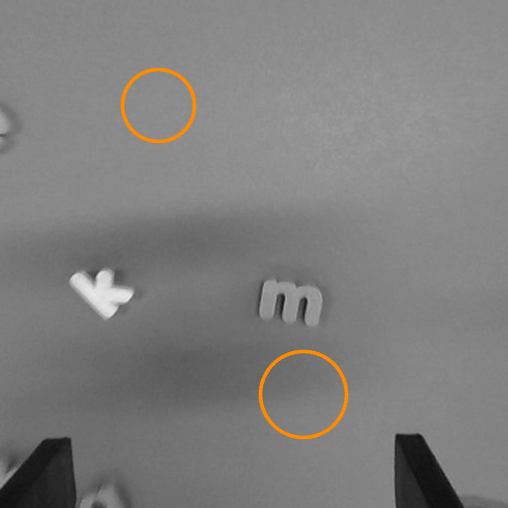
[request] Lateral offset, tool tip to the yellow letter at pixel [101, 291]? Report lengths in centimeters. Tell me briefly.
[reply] Roughly 8.8 centimetres left.
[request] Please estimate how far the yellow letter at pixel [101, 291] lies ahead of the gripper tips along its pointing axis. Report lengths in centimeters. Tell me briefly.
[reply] Approx. 16.4 centimetres.
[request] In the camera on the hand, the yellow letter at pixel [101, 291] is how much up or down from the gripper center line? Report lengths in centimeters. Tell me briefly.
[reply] You need 1.6 centimetres up.
